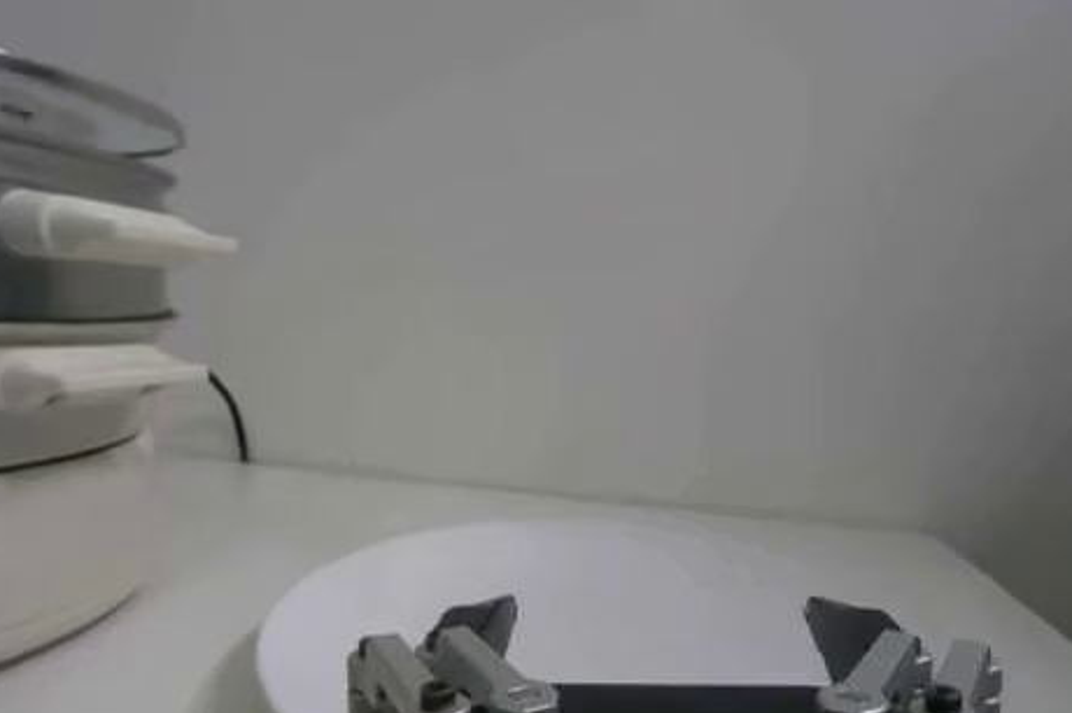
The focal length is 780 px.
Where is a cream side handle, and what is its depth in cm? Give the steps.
Location: (108, 227)
Endpoints: (111, 264), (119, 206)
Size in the image = sqrt((119 - 111)^2 + (264 - 206)^2) = 59 px
Real size ≈ 2.3 cm
Depth = focal length * real size / size in the image = 780 * 2.3 / 59 = 30.4 cm
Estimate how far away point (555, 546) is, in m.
0.485
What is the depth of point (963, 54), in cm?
63.6
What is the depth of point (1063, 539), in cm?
73.8
